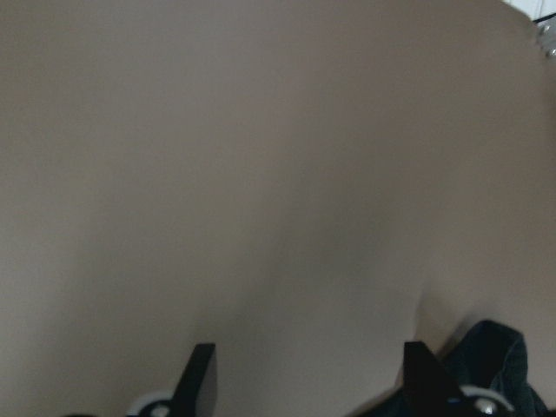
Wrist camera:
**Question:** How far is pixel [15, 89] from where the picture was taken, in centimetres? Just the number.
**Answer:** 23.5

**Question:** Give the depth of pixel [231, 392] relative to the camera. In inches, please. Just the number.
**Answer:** 9.8

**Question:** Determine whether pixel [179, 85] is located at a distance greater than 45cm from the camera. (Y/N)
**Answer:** N

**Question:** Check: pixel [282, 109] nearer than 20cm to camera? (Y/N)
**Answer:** N

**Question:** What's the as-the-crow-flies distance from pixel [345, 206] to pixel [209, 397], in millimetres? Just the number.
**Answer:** 201

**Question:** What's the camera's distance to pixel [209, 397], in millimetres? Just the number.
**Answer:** 131

